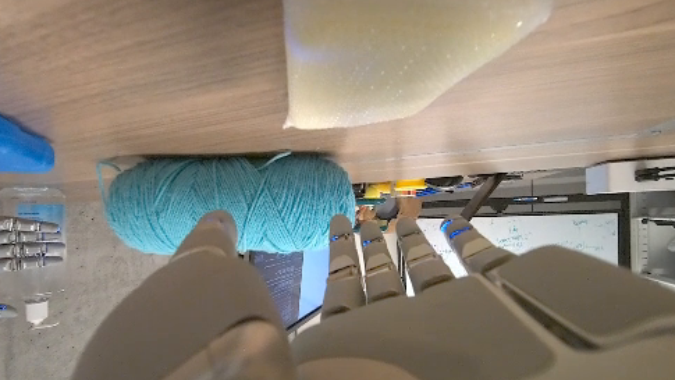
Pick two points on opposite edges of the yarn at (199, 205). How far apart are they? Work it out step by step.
True size ≈ 26.6 cm
Endpoints: (106, 208), (354, 202)
Size in the image = sqrt((354 - 106)^2 + (208 - 202)^2) = 248 px
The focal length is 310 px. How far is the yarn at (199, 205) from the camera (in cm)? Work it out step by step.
Distance from the camera = focal length * true size / size in the image = 310 * 26.6 / 248 = 33.2 cm
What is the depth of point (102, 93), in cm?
16.9
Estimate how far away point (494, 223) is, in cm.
189.8
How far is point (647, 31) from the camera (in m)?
0.126
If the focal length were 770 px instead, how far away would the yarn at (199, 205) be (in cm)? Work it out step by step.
Distance from the camera = focal length * true size / size in the image = 770 * 26.6 / 248 = 82.6 cm
